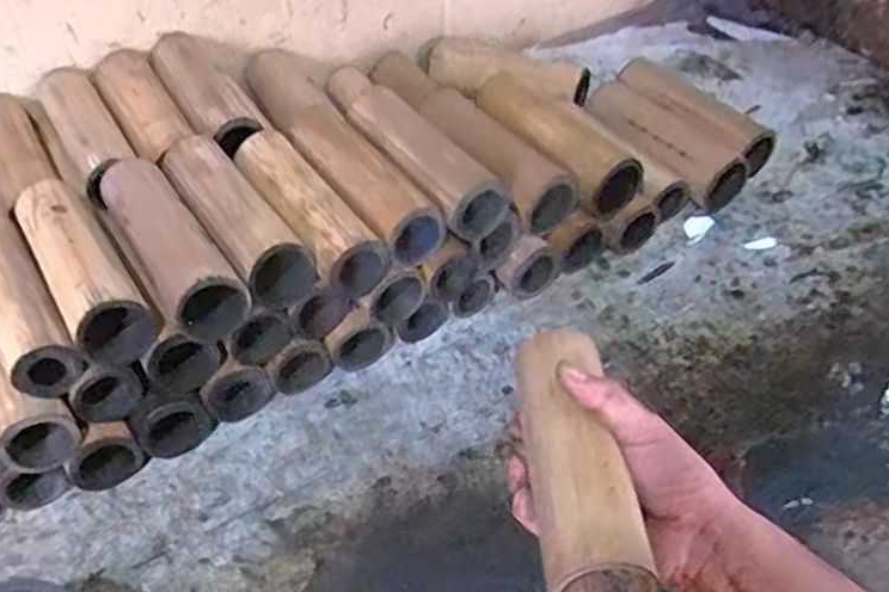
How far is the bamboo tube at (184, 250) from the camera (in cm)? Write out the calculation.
Opposite edges: (107, 168), (230, 335)
Actual span ~ 15.9 cm
Apparent span = sqrt((230 - 107)**2 + (335 - 168)**2) = 207 px
Focal length ~ 760 px
Depth = focal length * actual span / apparent span = 760 * 15.9 / 207 = 58.4 cm
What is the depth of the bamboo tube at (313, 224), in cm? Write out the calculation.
Opposite edges: (241, 143), (376, 286)
Actual span ~ 16.1 cm
Apparent span = sqrt((376 - 241)**2 + (286 - 143)**2) = 197 px
Depth = focal length * actual span / apparent span = 760 * 16.1 / 197 = 62.1 cm
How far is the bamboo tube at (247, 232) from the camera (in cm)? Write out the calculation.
Opposite edges: (184, 138), (299, 302)
Actual span ~ 15.9 cm
Apparent span = sqrt((299 - 184)**2 + (302 - 138)**2) = 200 px
Depth = focal length * actual span / apparent span = 760 * 15.9 / 200 = 60.4 cm
